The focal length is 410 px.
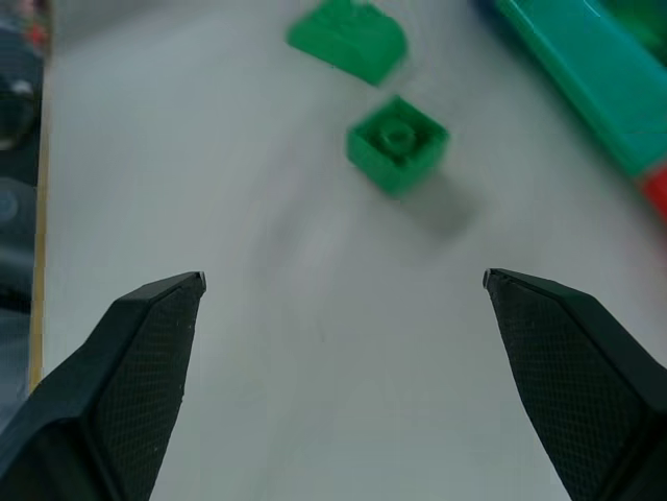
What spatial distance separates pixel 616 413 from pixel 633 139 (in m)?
0.131

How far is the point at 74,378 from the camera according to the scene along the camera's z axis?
0.059m

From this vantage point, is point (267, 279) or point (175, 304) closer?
point (175, 304)

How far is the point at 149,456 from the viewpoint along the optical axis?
0.232 feet

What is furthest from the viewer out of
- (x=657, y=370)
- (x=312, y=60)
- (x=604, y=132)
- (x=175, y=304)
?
(x=312, y=60)

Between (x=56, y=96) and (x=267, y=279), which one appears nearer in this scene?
(x=267, y=279)

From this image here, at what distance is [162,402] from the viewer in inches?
3.00

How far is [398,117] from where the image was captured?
180 mm

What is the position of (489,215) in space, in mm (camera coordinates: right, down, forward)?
(67, -14, 171)

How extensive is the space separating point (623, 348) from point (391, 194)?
123 mm

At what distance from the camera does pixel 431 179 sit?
7.14 inches

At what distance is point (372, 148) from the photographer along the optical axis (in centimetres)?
17.1

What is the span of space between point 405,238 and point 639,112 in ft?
0.320

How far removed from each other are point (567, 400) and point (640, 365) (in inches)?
0.57

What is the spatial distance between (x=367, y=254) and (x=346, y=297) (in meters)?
0.021

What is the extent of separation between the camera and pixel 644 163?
0.147 m

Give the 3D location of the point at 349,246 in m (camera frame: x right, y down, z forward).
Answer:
(0.009, -0.001, 0.172)

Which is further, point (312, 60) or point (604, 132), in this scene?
point (312, 60)

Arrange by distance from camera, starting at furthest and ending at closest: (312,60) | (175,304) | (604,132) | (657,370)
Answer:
1. (312,60)
2. (604,132)
3. (175,304)
4. (657,370)

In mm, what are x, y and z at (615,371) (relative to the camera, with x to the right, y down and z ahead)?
(43, 18, 61)

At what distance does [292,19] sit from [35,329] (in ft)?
0.686

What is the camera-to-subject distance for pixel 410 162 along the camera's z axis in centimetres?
16.9

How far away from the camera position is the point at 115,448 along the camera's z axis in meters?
0.060
